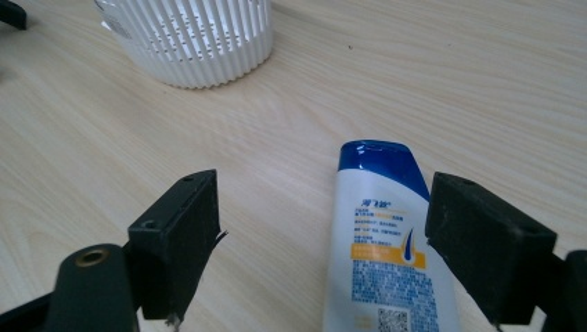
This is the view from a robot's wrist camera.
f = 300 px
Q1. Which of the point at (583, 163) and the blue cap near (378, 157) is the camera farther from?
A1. point at (583, 163)

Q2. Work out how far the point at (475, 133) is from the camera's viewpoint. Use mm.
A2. 214

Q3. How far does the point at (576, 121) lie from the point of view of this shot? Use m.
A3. 0.213

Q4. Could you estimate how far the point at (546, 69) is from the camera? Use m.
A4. 0.242

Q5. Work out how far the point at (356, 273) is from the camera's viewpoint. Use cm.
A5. 13.5

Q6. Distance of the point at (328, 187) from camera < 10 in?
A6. Yes.

